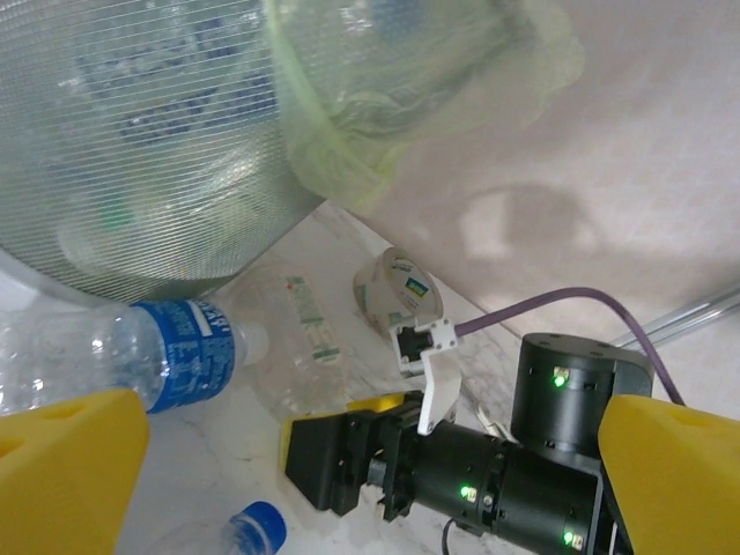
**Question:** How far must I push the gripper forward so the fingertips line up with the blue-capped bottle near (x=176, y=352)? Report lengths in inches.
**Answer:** I'd say 4.7 inches.

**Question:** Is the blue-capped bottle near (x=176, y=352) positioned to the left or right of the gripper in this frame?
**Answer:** I'd say left.

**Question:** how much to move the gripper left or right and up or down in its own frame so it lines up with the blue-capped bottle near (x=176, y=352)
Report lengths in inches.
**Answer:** It's 4.2 inches left and 3.2 inches down in the gripper's frame.

